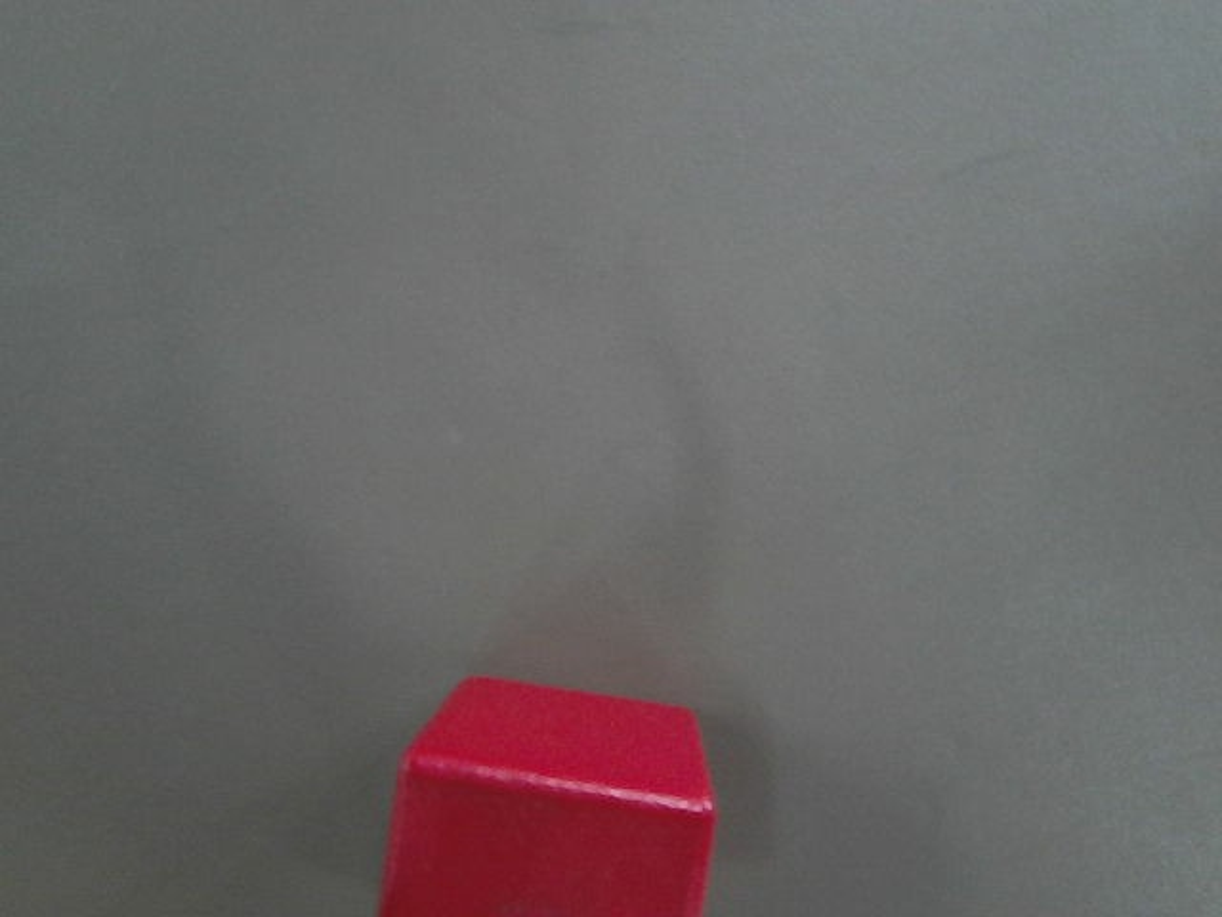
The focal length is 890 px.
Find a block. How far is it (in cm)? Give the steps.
Location: (548, 801)
Edge pixels: (396, 796), (713, 796)
Apparent size = 713 - 396 = 317 px
Real size: about 5.0 cm
Distance from the camera = focal length * real size / apparent size = 890 * 5.0 / 317 = 14.0 cm
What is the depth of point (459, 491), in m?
0.188
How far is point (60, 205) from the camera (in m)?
0.188
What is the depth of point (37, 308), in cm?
18.9
